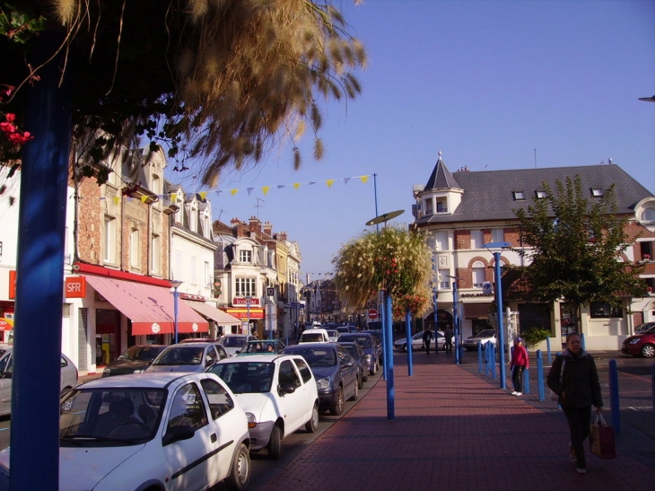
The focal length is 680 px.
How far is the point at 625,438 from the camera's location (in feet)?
33.8

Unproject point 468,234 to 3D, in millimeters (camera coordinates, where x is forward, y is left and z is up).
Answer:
(49125, -10246, 781)

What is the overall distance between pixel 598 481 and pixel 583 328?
108 feet

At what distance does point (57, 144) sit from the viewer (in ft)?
12.4

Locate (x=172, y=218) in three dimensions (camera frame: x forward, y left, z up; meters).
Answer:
(37.50, 8.57, 1.49)

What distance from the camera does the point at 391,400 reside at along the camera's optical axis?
13148 mm

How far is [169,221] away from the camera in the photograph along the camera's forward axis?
37.2 meters

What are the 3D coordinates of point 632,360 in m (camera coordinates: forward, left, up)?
(28.75, -12.93, -4.87)

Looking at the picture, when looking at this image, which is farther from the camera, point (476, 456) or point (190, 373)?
point (476, 456)

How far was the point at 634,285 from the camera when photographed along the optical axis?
28.7m

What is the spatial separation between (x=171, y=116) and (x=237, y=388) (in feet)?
23.3

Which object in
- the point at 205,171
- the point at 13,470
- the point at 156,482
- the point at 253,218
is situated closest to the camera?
the point at 13,470

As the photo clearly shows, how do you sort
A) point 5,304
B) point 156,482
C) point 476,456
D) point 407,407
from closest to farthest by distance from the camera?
1. point 156,482
2. point 476,456
3. point 407,407
4. point 5,304

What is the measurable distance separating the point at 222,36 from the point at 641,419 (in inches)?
440

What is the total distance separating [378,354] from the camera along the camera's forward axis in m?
29.8

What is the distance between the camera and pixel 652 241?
4506cm

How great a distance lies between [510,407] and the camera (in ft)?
47.9

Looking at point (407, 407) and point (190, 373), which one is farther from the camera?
point (407, 407)

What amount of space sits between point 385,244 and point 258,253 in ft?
157

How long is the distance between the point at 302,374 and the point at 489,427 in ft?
11.2

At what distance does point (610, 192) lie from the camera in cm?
3031

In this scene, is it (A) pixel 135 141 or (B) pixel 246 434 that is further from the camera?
(B) pixel 246 434

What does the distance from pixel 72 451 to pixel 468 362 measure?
27010 millimetres
